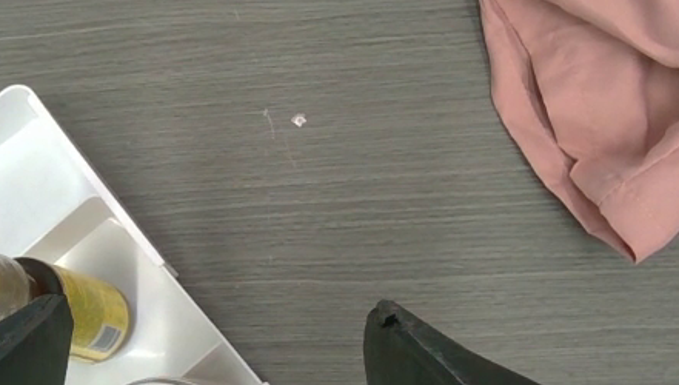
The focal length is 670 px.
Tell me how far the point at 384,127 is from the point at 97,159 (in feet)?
0.548

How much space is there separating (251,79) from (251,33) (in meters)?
0.030

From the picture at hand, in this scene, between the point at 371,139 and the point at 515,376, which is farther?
the point at 371,139

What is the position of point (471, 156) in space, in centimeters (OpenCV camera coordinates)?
(7.1, -1.9, 38.9)

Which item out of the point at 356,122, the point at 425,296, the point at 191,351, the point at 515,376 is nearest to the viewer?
the point at 515,376

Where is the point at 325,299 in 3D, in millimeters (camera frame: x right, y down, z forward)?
(-8, 58, 362)

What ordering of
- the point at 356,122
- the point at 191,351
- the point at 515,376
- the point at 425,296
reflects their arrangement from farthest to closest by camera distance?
1. the point at 356,122
2. the point at 425,296
3. the point at 191,351
4. the point at 515,376

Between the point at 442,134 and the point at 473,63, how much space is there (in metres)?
0.047

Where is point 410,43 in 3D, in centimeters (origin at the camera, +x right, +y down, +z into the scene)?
(3.9, -8.6, 40.6)

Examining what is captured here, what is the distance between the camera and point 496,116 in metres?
0.396

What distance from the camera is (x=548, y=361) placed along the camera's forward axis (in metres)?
0.360

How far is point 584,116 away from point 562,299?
9.7 centimetres

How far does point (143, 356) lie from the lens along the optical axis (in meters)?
0.341

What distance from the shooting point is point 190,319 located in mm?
348

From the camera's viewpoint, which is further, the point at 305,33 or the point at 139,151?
the point at 305,33

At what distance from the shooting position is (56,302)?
136mm

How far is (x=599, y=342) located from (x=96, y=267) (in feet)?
0.884

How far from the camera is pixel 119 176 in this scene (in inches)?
14.77

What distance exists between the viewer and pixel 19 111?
0.358 m

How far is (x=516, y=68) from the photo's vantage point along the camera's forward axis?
0.395 metres

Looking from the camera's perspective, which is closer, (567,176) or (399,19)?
(567,176)

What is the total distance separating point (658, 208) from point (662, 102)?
6.9 centimetres

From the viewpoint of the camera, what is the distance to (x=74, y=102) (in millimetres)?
386
